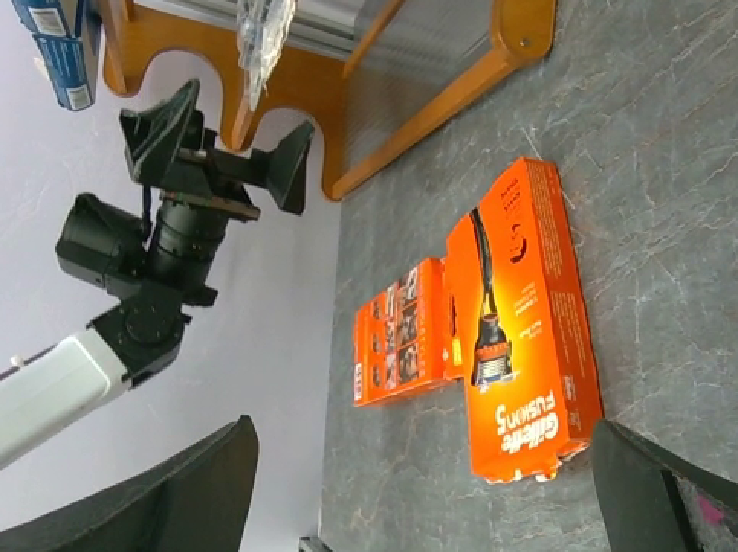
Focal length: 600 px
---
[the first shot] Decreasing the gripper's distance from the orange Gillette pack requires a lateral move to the right.
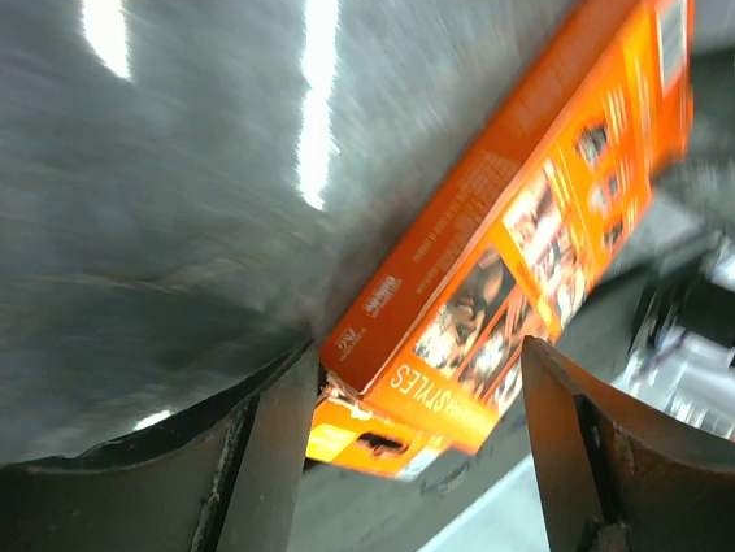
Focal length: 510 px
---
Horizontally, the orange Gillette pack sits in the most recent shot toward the right.
